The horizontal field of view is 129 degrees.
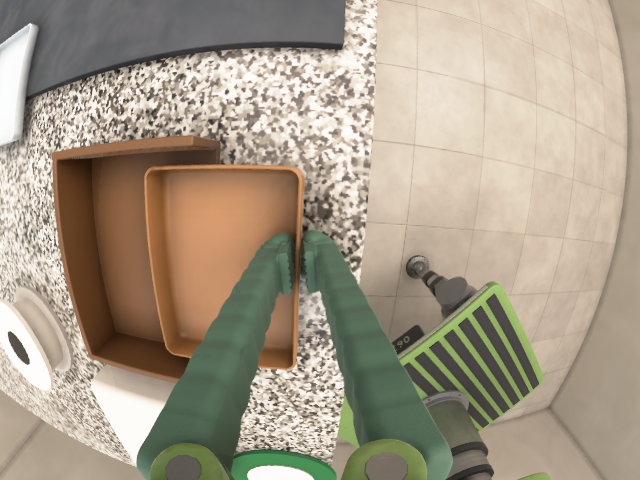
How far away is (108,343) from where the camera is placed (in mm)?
246

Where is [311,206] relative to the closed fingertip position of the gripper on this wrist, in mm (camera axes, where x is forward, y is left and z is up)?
(8, -10, 43)

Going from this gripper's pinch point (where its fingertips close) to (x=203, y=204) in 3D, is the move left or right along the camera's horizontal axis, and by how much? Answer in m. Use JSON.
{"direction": "left", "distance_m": 0.083}

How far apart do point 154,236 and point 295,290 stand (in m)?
0.130

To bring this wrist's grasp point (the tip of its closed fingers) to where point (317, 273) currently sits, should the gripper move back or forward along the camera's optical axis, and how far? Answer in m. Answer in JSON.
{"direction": "back", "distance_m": 0.037}

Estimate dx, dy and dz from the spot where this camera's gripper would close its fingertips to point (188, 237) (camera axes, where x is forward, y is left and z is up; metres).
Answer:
(0.005, 0.102, 0.017)

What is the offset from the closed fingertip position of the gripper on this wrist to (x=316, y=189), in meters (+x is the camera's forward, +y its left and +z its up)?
(0.005, -0.015, 0.057)

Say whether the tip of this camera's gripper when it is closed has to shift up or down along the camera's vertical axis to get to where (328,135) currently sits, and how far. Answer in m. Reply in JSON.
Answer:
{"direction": "up", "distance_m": 0.101}

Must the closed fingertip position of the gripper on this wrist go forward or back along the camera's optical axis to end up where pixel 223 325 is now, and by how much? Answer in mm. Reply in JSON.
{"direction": "back", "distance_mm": 120}

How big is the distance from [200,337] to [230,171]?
6.73 inches

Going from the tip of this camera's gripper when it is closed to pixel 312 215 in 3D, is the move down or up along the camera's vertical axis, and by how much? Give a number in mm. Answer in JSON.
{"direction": "up", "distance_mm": 35}

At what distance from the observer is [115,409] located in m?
0.247

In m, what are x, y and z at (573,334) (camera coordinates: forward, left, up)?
(1.218, -1.611, -0.601)

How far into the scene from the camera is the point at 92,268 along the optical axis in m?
0.234

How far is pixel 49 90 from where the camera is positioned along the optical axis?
194 mm

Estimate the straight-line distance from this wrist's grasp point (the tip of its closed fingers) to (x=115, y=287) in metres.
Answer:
0.214

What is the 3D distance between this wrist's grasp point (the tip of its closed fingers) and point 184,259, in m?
0.109

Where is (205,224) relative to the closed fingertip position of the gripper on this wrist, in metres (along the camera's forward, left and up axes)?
(0.002, 0.083, 0.028)

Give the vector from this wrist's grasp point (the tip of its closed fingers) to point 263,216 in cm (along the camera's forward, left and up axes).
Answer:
(0.1, 3.0, 3.4)

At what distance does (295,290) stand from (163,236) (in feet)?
0.429
